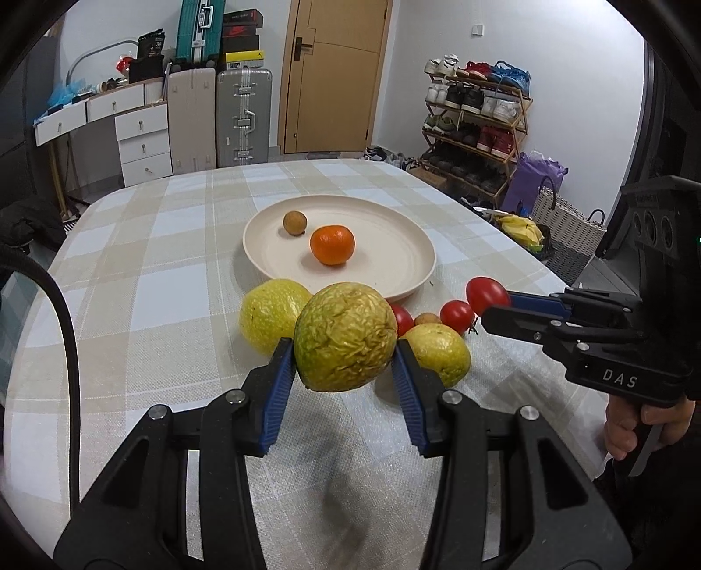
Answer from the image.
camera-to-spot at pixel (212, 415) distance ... 2.5 inches.
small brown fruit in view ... Yes.
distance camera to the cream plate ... 12.0 inches.
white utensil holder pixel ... Not in this picture.
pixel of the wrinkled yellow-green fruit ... (345, 336)
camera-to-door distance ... 104.8 inches.
